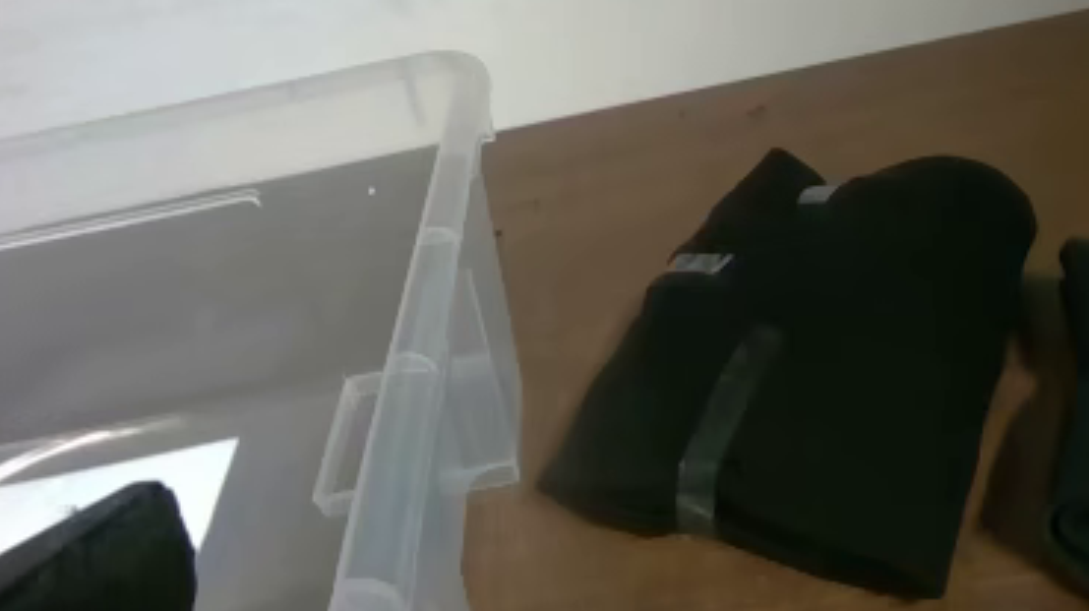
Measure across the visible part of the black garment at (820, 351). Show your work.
Physical span ≈ 12.3 cm
Edges: (648, 305), (990, 396)
Apparent span = √((990 - 648)² + (396 - 305)²) = 354 px
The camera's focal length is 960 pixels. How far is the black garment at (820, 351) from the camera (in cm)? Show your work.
Depth = focal length · physical span / apparent span = 960 · 12.3 / 354 = 33.4 cm
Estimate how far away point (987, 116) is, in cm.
53.8
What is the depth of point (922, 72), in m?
0.604
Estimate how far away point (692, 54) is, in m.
0.626
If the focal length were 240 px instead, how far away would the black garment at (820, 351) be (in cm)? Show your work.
Depth = focal length · physical span / apparent span = 240 · 12.3 / 354 = 8.3 cm
